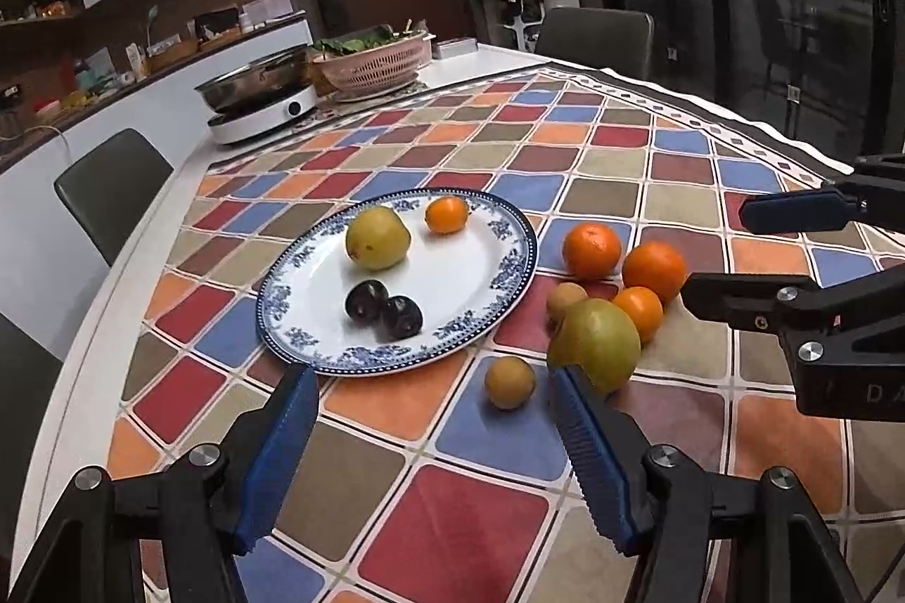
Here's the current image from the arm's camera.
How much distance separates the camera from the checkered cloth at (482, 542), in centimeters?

The camera is 16.1 cm from the checkered cloth at (482, 542).

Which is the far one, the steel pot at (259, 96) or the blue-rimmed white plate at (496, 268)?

It's the steel pot.

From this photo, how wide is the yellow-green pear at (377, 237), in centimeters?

4.9 cm, roughly.

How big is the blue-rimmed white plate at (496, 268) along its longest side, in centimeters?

Probably 21.6 cm.

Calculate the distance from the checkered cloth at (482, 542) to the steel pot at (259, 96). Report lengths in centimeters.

Looks like 85.6 cm.

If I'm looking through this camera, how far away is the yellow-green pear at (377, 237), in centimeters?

That's 31.6 cm.

